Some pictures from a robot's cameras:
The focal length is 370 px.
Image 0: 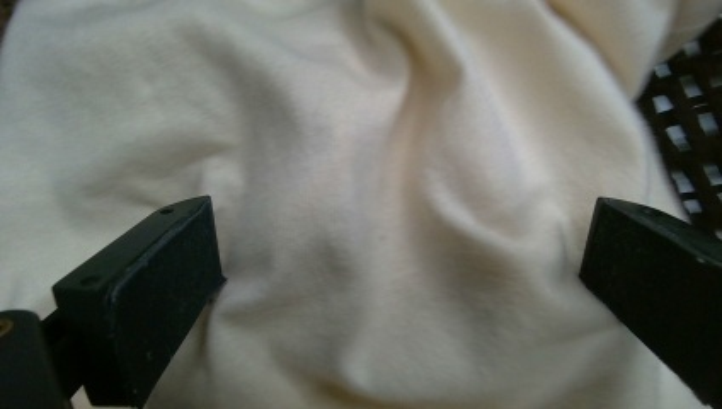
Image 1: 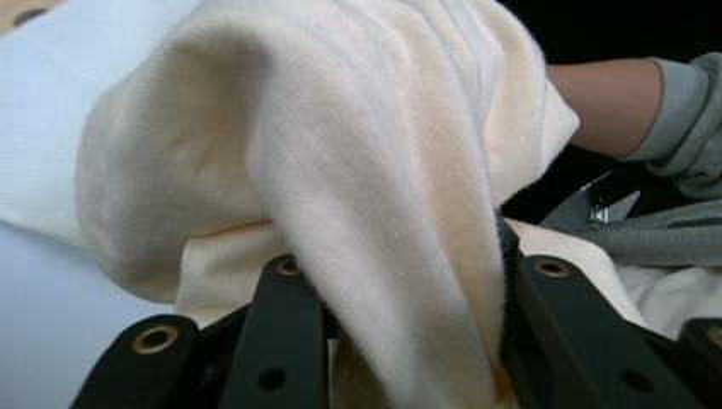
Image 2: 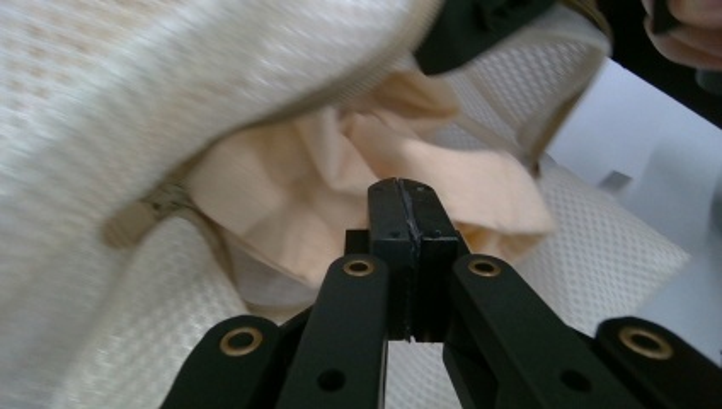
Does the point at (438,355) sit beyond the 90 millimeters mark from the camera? yes
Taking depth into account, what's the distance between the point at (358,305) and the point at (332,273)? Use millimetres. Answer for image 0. around 11 millimeters
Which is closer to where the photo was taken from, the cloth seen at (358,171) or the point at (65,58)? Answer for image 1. the cloth seen at (358,171)
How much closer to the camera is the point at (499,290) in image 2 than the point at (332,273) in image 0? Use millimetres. 29 millimeters
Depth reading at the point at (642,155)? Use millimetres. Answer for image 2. around 277 millimeters
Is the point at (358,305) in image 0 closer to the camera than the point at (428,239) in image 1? no
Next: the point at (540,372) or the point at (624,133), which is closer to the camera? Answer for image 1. the point at (540,372)
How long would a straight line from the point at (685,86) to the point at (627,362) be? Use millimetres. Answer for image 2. around 389 millimeters
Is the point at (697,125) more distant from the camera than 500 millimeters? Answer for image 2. no
